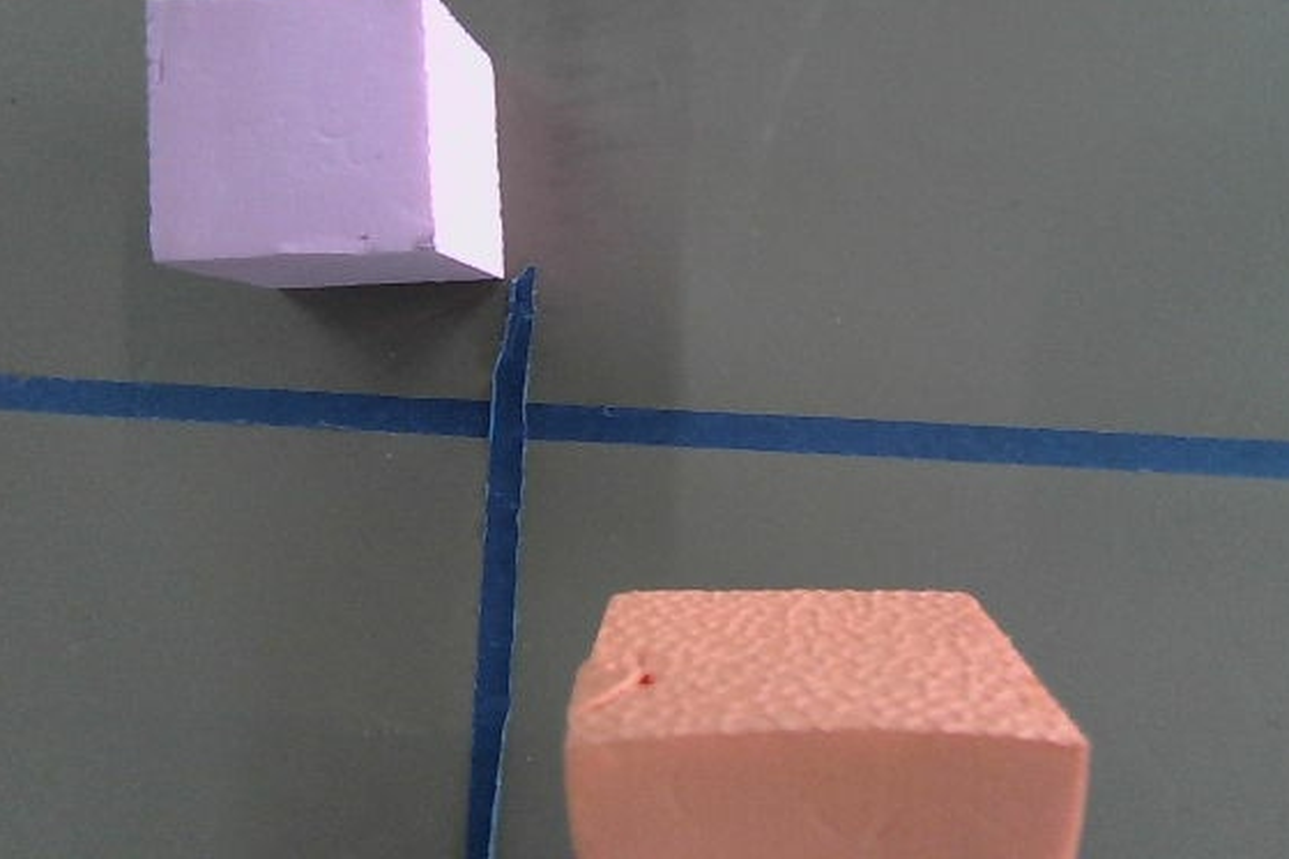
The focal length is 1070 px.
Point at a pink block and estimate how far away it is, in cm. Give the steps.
Location: (323, 116)
Opposite edges: (151, 142), (494, 128)
Apparent size = √((494 − 151)² + (142 − 128)²) = 343 px
True size ≈ 8.1 cm
Distance = focal length × true size / apparent size = 1070 × 8.1 / 343 = 25.3 cm
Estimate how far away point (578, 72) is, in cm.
29.3
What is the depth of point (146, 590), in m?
0.284
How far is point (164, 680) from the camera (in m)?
0.282
